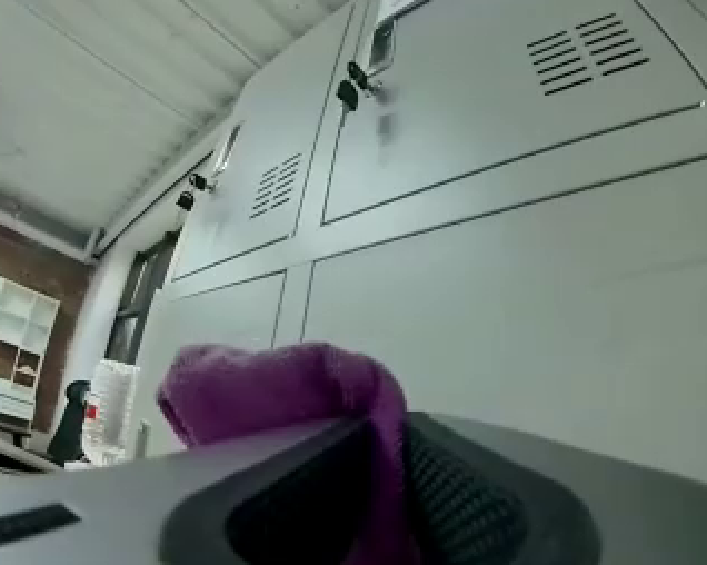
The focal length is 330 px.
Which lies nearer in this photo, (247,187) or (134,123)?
(247,187)

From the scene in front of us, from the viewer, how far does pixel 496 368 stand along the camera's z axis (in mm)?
135

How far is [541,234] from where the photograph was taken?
0.139 m

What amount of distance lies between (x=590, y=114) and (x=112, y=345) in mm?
4020

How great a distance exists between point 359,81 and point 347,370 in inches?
9.91

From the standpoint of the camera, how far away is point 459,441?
0.092 meters

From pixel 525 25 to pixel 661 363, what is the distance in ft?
0.789

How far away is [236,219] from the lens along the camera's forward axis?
36.0 centimetres

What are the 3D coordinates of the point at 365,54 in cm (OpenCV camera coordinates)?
(0.9, -24.8, 31.8)

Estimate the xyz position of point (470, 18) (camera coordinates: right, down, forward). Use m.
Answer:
(0.098, -0.229, 0.229)

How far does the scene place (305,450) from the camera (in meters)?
0.090

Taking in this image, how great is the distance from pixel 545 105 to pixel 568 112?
0.050 ft

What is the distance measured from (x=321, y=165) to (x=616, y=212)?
23.2cm

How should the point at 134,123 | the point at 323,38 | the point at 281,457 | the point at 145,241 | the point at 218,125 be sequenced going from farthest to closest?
the point at 145,241
the point at 134,123
the point at 218,125
the point at 323,38
the point at 281,457

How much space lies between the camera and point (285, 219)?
0.291 metres

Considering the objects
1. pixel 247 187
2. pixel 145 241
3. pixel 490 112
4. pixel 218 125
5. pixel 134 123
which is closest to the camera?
pixel 490 112

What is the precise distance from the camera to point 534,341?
0.128m

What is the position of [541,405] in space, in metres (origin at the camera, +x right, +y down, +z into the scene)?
(0.072, 0.050, 0.118)

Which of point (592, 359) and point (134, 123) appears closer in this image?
point (592, 359)

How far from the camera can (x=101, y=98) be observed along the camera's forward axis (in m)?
1.834

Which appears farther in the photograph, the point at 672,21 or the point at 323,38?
the point at 323,38

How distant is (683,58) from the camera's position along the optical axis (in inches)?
4.12
